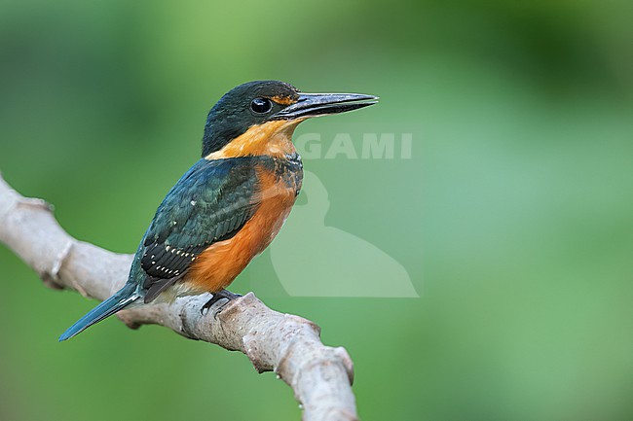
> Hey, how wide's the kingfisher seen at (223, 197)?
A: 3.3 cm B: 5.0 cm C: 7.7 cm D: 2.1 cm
A
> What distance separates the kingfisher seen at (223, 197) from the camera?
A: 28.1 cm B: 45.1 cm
B
